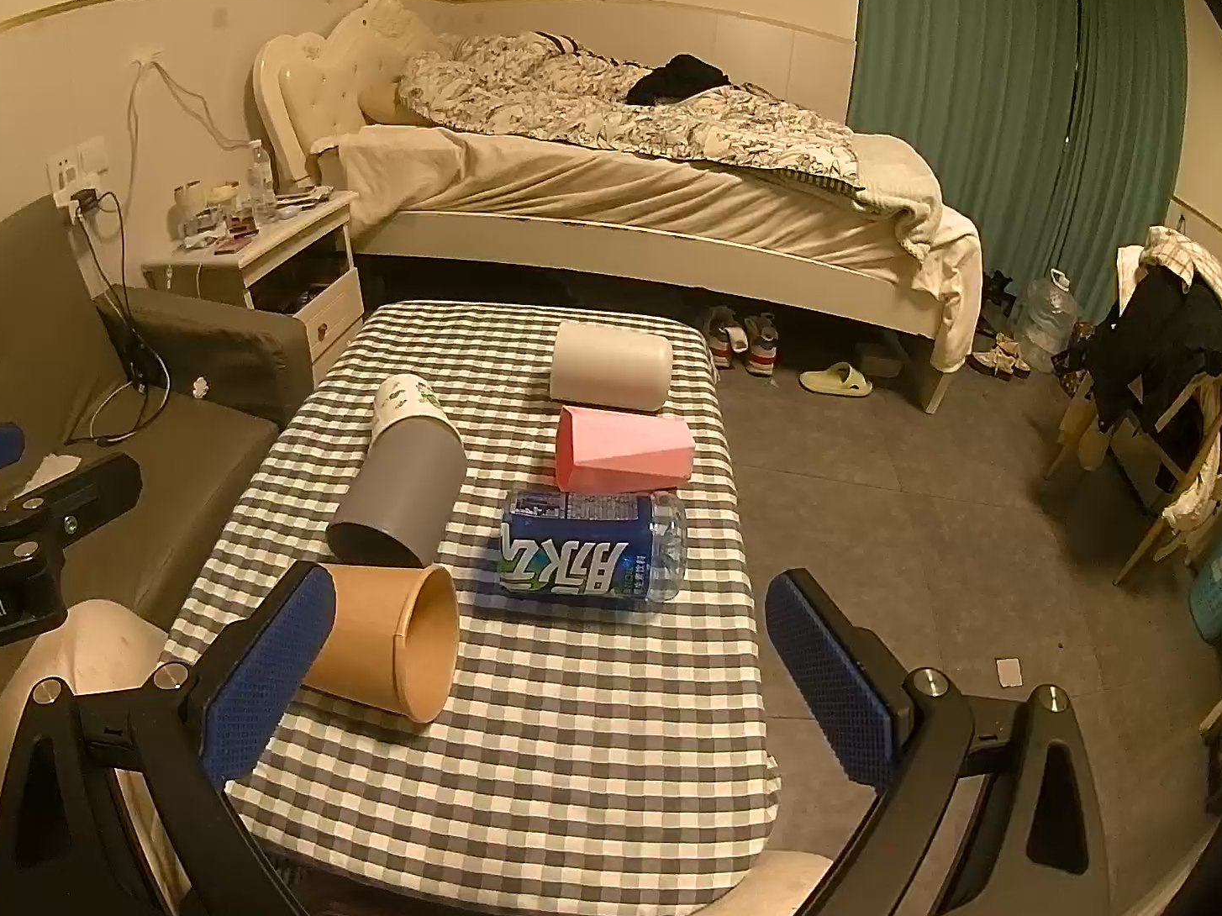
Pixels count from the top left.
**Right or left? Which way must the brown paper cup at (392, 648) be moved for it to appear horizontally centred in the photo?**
Right

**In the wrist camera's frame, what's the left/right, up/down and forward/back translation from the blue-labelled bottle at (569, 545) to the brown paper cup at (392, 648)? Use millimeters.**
Left: 83 mm, then down: 34 mm, then back: 73 mm

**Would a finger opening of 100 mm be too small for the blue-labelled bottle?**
No

